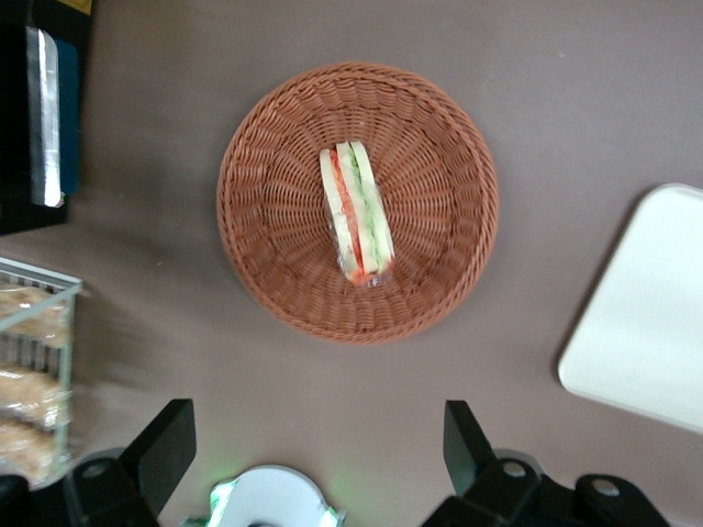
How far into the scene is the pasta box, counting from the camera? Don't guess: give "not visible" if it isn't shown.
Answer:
not visible
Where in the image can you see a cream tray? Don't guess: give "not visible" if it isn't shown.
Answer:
(648,320)
